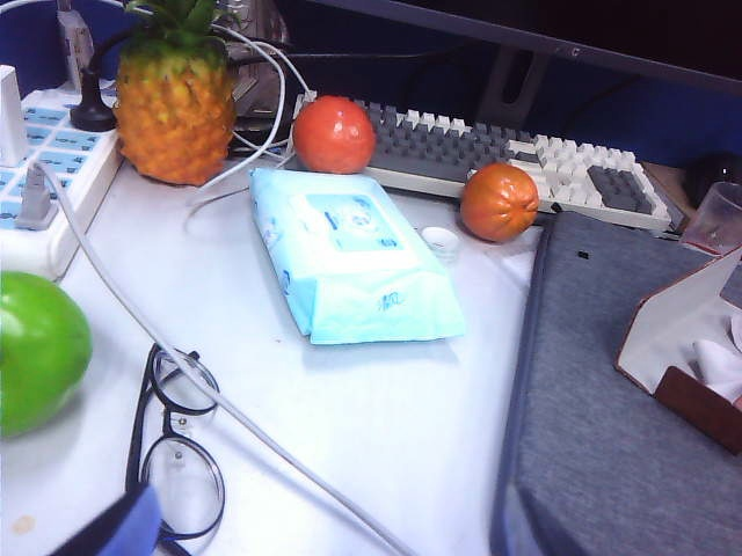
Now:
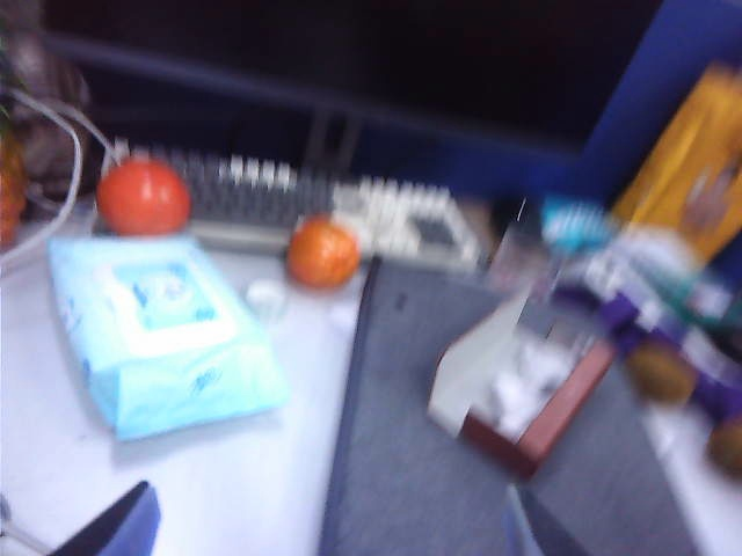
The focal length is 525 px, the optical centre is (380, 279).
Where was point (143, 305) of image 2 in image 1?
[334, 229]
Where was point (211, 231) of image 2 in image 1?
[389, 175]
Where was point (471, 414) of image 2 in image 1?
[669, 375]
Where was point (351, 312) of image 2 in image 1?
[526, 265]
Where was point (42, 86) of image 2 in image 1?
[250, 30]
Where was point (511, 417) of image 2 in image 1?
[717, 387]
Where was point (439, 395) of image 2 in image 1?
[633, 350]
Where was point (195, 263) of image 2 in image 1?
[378, 198]
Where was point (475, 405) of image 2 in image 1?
[675, 368]
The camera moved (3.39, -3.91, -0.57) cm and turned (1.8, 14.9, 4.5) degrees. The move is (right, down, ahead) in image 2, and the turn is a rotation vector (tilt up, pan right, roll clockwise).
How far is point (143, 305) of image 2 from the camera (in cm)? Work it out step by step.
Same point in image 1: (334, 229)
Lens distortion: small
Without the rotation = (334, 229) rotated by (-1.8, -14.9, -4.5) degrees = (187, 253)
Parallax in y = 253 − 305 = -52 px
Pixels from centre = 253 − 279 = -26 px
Depth = (focal length × move down − pixels from centre × move ahead) ÷ parallax = (525 × (-3.91) − (-26) × (-0.57)) ÷ (-52) = (-2052.75 − 14.82) ÷ (-52) = -2067.57 ÷ (-52) = 39.8 cm
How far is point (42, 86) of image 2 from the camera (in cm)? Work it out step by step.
Same point in image 1: (250, 30)
Lens distortion: small
Without the rotation = (250, 30) rotated by (-1.8, -14.9, -4.5) degrees = (73, 41)
Parallax in y = 41 − 86 = -45 px
Pixels from centre = 41 − 279 = -238 px
Depth = (focal length × move down − pixels from centre × move ahead) ÷ parallax = (525 × (-3.91) − (-238) × (-0.57)) ÷ (-45) = (-2052.75 − 135.66) ÷ (-45) = -2188.41 ÷ (-45) = 48.6 cm
